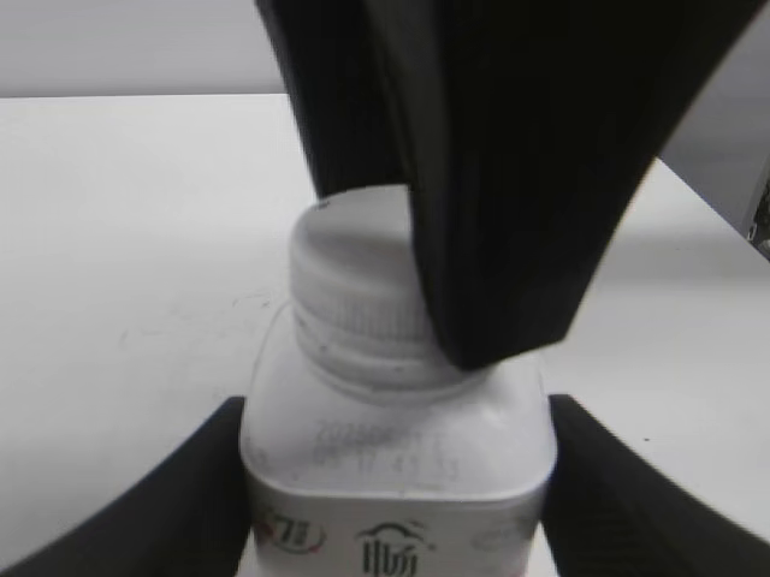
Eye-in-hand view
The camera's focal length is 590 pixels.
Query: How far away from the fingertips is the bottle at pixel (397, 469)?
1. 5.5 cm
2. 2.6 cm
Result: 2
